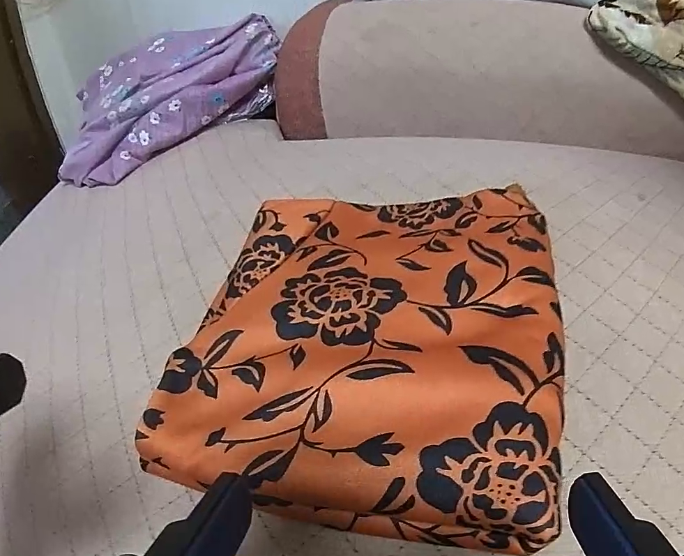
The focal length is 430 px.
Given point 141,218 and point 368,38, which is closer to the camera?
point 141,218

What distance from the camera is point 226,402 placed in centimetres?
23.5

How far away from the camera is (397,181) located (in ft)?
1.632

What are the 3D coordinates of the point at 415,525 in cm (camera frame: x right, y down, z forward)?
(3.3, 11.7, 17.7)

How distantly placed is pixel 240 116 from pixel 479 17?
1.626 ft

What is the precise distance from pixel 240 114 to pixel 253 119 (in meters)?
0.032

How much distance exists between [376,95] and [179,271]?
44.2 cm

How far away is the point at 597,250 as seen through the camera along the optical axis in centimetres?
34.6

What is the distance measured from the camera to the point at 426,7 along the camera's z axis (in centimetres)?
60.8

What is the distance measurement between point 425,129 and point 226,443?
23.38 inches

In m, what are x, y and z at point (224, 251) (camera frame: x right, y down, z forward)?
(-0.122, -0.030, 0.434)

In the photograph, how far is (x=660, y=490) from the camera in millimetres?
169

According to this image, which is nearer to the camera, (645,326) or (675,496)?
(675,496)

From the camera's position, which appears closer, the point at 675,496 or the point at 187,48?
the point at 675,496

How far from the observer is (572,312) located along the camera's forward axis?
290mm

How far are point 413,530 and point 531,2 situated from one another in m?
0.754

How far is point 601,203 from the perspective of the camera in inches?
16.30

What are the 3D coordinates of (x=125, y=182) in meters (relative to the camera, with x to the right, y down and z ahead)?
(-0.389, -0.182, 0.687)

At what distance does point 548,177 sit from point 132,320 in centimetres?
48.2

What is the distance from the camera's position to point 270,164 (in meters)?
0.602

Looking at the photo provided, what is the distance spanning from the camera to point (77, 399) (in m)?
0.300

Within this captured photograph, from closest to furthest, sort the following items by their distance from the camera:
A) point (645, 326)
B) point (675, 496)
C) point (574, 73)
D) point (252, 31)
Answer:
1. point (675, 496)
2. point (645, 326)
3. point (574, 73)
4. point (252, 31)

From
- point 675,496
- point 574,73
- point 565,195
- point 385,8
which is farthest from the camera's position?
point 385,8
